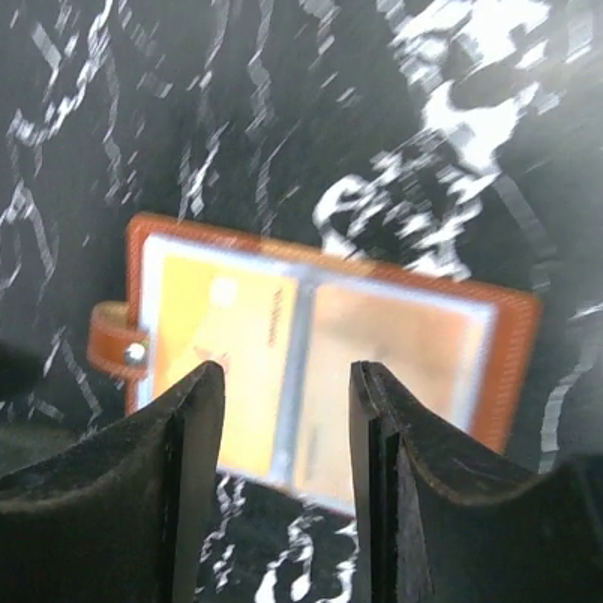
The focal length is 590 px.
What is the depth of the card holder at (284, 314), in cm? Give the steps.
Real size ≈ 16.7 cm
Opposite edges: (91, 328), (510, 416)
Apparent size = √((510 − 91)² + (416 − 328)²) = 428 px
Depth = focal length × real size ÷ apparent size = 590 × 16.7 ÷ 428 = 23.0 cm
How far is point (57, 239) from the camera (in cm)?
25.8
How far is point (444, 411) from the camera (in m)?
0.209
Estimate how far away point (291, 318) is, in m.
0.219
